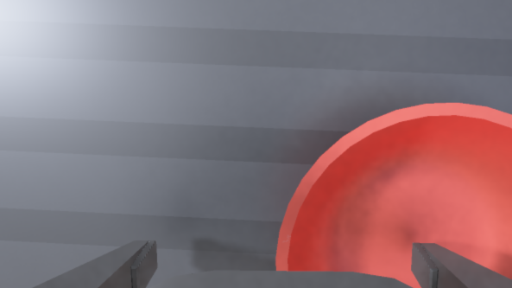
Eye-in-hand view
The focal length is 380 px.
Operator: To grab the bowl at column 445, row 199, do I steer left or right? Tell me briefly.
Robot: My answer: right.
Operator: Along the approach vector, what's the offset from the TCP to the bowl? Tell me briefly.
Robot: 0.7 centimeters forward.
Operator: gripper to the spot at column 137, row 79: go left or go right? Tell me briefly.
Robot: I'm going with left.
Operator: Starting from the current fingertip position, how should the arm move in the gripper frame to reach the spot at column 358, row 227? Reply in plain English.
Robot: To get to the spot at column 358, row 227: 2.3 centimeters right, 0.5 centimeters up and 0.7 centimeters forward.
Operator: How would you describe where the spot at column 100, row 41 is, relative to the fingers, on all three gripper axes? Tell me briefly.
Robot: Should be 5.6 centimeters left, 6.0 centimeters up and 1.4 centimeters forward.
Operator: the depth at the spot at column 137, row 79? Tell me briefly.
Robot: I'd say 11.6 centimeters.
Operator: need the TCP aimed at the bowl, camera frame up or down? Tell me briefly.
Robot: Nudge it up.
